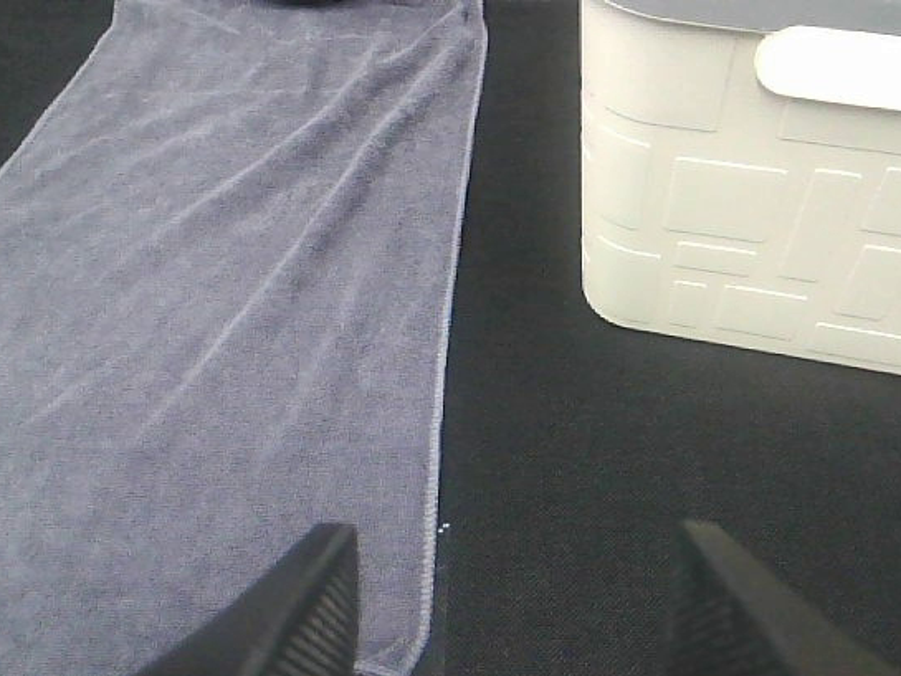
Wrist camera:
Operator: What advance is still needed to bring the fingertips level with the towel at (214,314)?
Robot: 354 mm
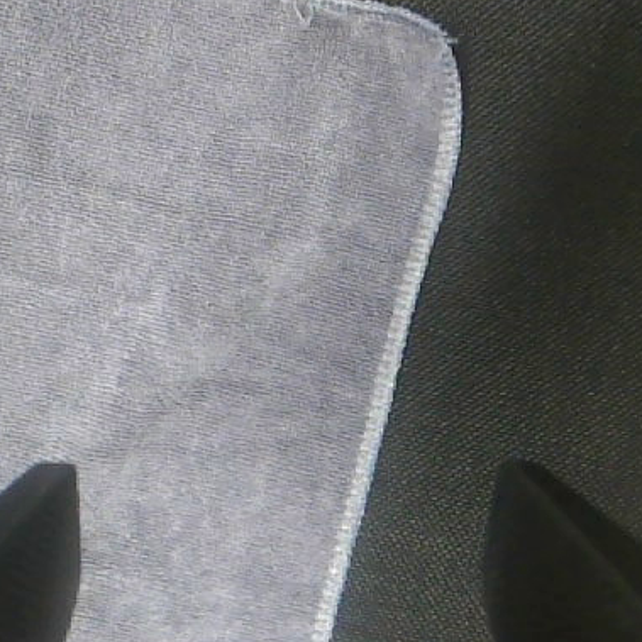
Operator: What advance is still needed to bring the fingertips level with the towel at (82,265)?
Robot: 135 mm
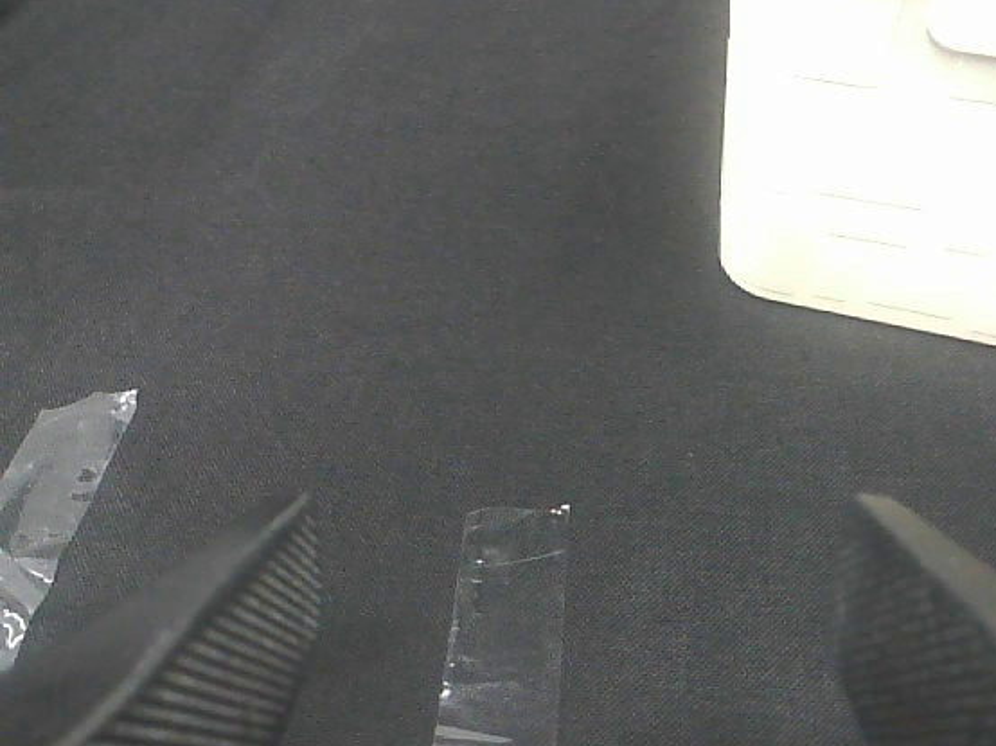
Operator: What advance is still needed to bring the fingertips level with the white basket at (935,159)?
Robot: 255 mm
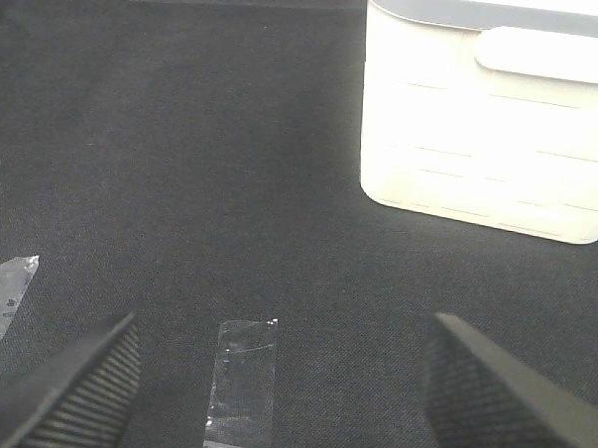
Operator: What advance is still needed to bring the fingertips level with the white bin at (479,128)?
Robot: 255 mm
